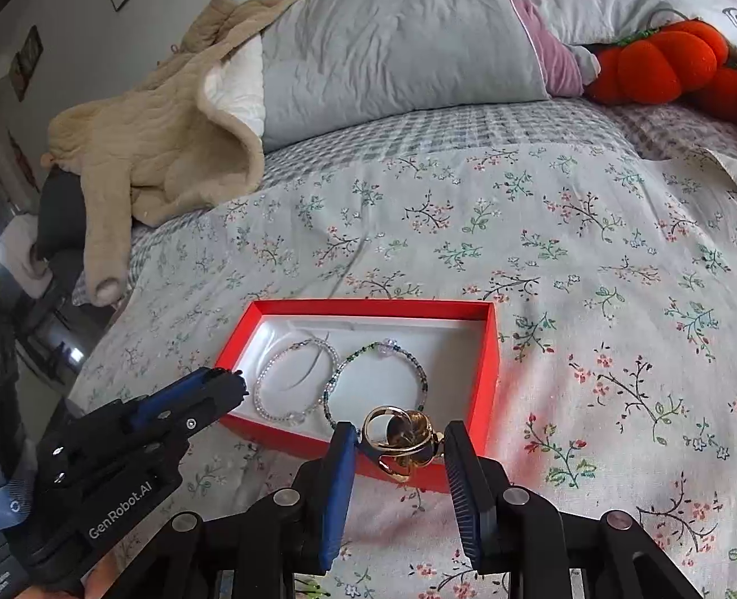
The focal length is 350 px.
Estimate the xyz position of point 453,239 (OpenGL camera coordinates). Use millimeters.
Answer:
(83, 61, -337)

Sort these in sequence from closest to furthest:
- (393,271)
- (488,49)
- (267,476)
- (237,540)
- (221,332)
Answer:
(237,540) → (267,476) → (393,271) → (221,332) → (488,49)

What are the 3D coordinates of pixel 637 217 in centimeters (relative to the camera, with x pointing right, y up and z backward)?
(25.4, 9.0, -25.5)

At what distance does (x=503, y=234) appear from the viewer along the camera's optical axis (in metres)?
0.316

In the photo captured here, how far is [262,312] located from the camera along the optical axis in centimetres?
26.0

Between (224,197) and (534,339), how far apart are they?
19.51 inches

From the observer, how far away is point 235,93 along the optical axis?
1.962 ft

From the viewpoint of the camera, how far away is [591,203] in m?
0.282

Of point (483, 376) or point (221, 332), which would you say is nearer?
point (483, 376)

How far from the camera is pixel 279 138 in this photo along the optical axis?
0.708 meters

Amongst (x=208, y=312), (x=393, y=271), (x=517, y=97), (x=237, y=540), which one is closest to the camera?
(x=237, y=540)

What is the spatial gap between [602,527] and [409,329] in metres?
0.157

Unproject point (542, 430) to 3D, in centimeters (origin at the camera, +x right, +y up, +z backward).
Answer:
(9.7, -7.2, -16.7)

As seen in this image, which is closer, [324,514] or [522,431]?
[324,514]

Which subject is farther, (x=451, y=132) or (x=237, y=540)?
(x=451, y=132)

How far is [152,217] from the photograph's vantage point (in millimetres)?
837

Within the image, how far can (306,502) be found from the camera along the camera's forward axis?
0.073m

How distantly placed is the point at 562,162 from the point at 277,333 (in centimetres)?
33.1

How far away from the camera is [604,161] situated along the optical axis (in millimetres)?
298

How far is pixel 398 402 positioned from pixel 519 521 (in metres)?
0.119

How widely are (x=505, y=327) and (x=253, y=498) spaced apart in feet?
0.700

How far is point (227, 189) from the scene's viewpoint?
1.707 feet

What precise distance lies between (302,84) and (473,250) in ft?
1.879
